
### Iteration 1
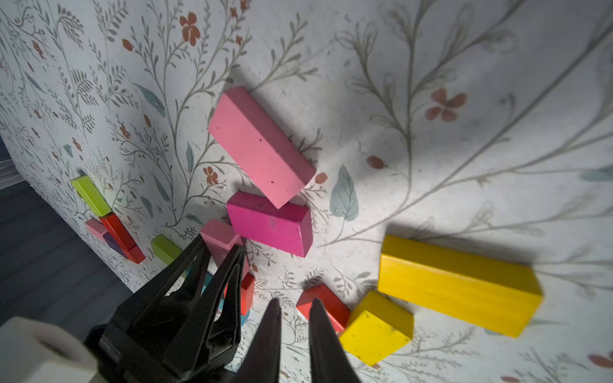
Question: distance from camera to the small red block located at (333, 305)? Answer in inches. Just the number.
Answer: 6.5


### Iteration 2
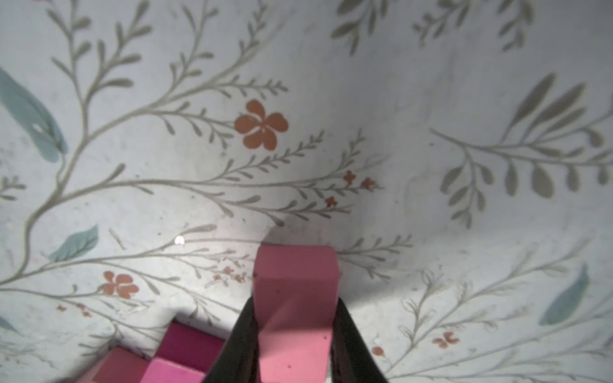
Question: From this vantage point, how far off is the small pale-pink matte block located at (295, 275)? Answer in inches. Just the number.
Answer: 2.7

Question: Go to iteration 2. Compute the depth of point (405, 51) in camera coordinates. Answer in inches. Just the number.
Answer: 2.2

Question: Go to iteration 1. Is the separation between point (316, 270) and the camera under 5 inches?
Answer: no

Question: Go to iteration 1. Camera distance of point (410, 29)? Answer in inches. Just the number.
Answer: 2.9

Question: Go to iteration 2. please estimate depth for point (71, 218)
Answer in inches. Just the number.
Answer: 3.1

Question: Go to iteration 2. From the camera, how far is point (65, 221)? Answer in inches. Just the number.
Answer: 3.1

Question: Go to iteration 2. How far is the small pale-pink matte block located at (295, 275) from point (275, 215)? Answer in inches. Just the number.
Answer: 0.8

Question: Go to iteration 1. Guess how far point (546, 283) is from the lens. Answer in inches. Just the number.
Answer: 3.7

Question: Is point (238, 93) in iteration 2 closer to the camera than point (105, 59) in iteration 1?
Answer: yes

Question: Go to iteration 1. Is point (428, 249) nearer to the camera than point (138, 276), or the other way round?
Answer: point (428, 249)

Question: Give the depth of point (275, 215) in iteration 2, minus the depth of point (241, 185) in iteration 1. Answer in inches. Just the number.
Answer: -3.2

